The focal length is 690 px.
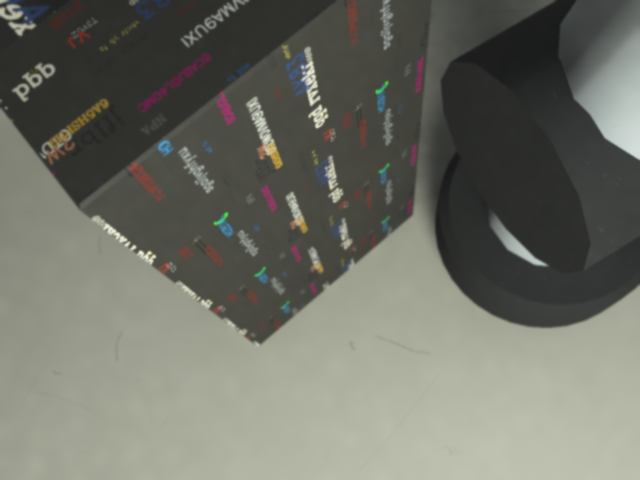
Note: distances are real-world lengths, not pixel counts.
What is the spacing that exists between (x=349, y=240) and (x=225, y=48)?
150 mm

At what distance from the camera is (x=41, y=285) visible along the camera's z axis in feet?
1.10

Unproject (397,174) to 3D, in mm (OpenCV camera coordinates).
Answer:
(29, -25, 259)

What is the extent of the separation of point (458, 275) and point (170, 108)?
0.607 feet

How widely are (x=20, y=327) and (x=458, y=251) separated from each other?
0.21 m

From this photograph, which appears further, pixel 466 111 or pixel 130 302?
pixel 130 302

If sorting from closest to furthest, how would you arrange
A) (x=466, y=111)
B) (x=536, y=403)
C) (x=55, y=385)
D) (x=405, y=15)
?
(x=405, y=15) → (x=466, y=111) → (x=536, y=403) → (x=55, y=385)

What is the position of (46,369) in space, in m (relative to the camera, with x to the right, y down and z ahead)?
(-0.128, 0.061, 0.322)

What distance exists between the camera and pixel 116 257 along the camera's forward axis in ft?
1.10

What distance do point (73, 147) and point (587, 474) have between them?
0.25 metres

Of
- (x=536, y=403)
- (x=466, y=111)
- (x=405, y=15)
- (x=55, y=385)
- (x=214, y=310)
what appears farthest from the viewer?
(x=55, y=385)

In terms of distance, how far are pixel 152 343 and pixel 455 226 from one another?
5.87 inches

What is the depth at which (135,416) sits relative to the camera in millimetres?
311

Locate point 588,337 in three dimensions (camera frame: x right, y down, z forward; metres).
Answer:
(0.118, 0.043, 0.301)

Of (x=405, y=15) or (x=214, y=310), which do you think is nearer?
(x=405, y=15)

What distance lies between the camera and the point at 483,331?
0.31 metres

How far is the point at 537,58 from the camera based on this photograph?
17.4cm

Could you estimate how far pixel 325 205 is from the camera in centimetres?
23.1

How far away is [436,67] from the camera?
13.67 inches

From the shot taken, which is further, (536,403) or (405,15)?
(536,403)

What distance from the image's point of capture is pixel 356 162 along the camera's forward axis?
0.721ft

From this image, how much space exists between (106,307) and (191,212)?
179 mm

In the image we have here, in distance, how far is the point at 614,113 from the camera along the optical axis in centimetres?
15.7
